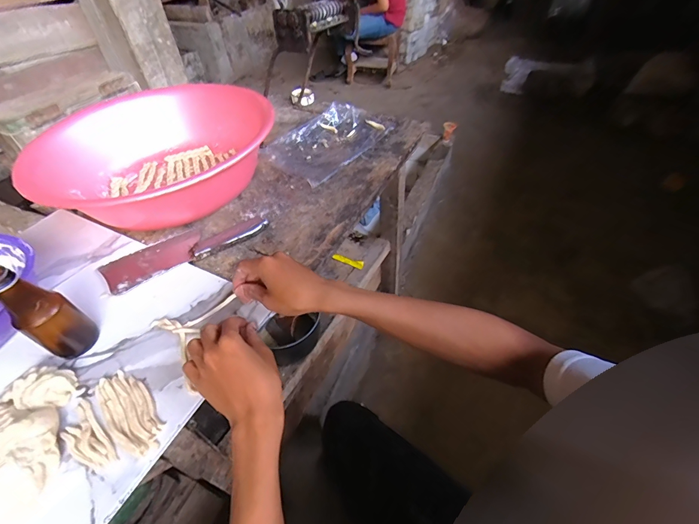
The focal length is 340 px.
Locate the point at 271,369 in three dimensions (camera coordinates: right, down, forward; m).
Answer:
(-0.081, 0.111, 0.356)

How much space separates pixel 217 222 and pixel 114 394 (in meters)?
0.31

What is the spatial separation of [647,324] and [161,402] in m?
1.74

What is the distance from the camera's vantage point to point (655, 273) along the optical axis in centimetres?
133.6

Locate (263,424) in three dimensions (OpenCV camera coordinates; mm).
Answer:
(-81, 152, 320)

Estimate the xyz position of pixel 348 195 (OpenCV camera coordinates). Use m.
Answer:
(-0.002, -0.124, 0.641)

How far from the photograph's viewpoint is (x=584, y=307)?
4.804ft

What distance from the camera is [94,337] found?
0.43m

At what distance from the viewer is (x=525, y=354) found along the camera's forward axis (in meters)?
0.36

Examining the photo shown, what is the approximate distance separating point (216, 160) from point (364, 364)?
83.8 cm

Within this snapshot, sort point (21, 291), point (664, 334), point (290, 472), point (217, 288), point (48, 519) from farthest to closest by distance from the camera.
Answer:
point (664, 334)
point (290, 472)
point (217, 288)
point (21, 291)
point (48, 519)

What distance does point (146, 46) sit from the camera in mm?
1601

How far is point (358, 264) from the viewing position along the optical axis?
0.98 metres

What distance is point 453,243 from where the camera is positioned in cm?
173.9

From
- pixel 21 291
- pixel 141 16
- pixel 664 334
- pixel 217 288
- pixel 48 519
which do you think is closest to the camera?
pixel 48 519

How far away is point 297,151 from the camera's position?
748 millimetres

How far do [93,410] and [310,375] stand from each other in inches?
20.80

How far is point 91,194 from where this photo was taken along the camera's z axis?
25.48 inches

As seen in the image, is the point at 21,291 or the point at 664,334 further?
the point at 664,334

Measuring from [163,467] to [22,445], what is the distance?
0.656 ft

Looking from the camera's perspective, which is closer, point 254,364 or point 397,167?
point 254,364

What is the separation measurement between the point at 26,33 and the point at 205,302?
173.3 centimetres

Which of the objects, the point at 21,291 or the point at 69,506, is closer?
the point at 69,506
